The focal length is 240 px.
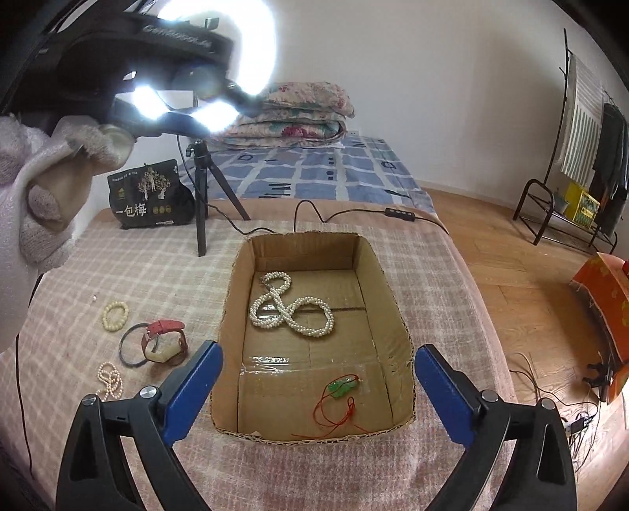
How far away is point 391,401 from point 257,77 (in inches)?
16.96

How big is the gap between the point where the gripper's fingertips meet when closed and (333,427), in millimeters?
132

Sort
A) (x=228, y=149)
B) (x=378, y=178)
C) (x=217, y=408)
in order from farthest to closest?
(x=228, y=149), (x=378, y=178), (x=217, y=408)

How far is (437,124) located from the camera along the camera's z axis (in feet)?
4.010

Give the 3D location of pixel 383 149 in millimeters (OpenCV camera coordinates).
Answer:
(342, -631, 1091)

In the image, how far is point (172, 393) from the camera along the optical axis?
0.215 ft

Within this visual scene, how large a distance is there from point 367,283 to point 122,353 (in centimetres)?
35.9

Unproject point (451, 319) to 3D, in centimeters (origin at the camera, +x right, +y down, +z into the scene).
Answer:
(18.9, 6.4, 29.8)

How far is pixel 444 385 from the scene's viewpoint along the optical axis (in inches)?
2.99

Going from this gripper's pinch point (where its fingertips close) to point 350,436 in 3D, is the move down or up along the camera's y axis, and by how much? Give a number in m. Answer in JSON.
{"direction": "down", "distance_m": 0.082}

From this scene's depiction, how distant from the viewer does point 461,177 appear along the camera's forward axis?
56.74 inches

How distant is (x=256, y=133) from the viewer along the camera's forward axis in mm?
959

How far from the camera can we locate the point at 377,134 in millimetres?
1345

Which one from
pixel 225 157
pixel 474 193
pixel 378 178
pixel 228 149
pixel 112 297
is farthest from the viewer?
pixel 474 193

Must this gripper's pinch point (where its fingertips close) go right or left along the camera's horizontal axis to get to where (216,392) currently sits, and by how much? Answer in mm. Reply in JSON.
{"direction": "left", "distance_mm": 85}

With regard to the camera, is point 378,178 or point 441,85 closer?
point 378,178

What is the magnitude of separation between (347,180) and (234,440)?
28.10 inches

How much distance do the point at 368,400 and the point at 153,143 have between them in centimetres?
109.2

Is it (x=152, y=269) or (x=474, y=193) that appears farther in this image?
(x=474, y=193)

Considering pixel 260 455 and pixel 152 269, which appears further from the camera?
pixel 152 269

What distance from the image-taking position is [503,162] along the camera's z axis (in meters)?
1.265

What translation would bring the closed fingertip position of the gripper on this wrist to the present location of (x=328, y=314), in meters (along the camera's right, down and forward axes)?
(0.013, 0.014, 0.170)

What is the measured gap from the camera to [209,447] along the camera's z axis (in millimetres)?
179

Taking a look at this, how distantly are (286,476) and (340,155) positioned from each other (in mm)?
1022

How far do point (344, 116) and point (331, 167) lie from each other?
1.136 feet

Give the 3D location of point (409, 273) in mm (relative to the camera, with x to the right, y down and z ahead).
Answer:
(151, 0, 372)

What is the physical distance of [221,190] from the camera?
636 mm
